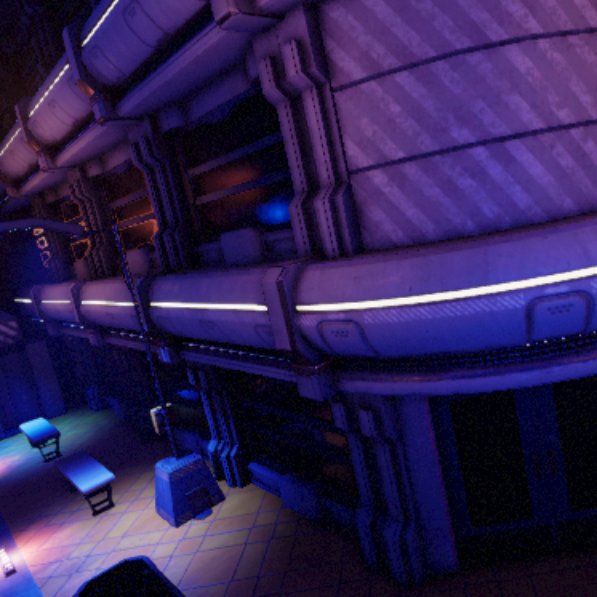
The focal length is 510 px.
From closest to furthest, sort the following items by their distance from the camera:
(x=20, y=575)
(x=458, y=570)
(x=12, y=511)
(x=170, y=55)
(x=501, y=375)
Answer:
(x=501, y=375) < (x=458, y=570) < (x=170, y=55) < (x=20, y=575) < (x=12, y=511)

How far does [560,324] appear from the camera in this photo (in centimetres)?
482

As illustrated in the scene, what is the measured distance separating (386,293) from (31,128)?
11.7m

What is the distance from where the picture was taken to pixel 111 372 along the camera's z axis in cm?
1897

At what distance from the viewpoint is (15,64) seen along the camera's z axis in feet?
58.3

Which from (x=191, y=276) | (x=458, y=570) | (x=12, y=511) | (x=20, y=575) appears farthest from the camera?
(x=12, y=511)

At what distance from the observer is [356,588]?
24.3 feet

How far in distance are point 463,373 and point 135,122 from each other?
8.07 meters

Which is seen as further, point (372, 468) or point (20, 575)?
point (20, 575)

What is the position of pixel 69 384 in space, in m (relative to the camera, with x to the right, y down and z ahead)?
(-9.42, 3.60, 23.70)

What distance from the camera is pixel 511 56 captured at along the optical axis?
17.0ft

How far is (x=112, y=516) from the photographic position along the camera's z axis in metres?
11.6

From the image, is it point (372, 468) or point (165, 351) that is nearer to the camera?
point (372, 468)

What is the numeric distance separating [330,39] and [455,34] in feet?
4.98

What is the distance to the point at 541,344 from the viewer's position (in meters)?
5.25

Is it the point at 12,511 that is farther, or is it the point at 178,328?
the point at 12,511

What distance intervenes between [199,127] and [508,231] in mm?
6299

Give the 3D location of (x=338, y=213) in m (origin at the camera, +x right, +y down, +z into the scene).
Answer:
(0.54, -1.07, 6.35)

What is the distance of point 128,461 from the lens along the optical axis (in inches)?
561

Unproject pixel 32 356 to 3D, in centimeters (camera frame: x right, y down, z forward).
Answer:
(-904, 195, 1971)

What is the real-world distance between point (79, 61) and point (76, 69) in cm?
17

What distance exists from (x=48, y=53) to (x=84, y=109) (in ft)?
13.7

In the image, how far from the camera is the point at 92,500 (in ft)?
41.3
